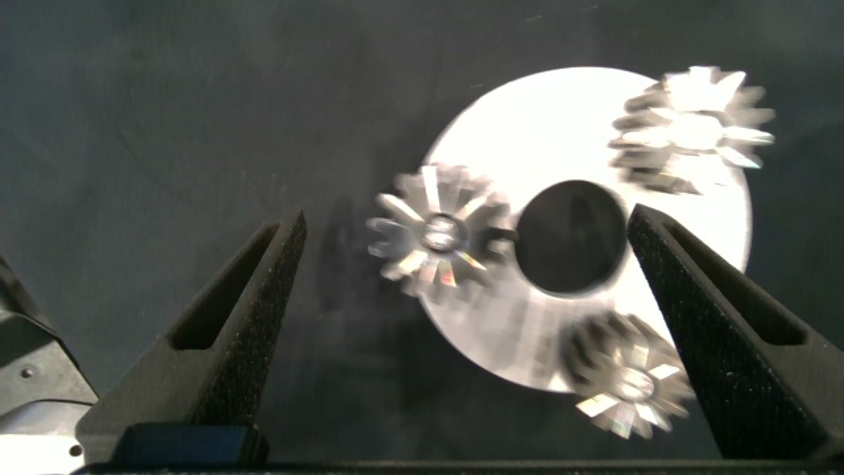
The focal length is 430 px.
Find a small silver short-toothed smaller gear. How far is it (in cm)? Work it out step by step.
Position in the image: (690, 123)
Edge pixels: (669, 74), (712, 181)
Size in the image = √((712 - 669)² + (181 - 74)²) = 115 px
Actual size ≈ 3.9 cm
Distance = focal length × actual size / size in the image = 430 × 3.9 / 115 = 14.6 cm
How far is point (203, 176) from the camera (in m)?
0.196
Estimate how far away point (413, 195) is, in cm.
15.0
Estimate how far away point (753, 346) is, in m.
0.078
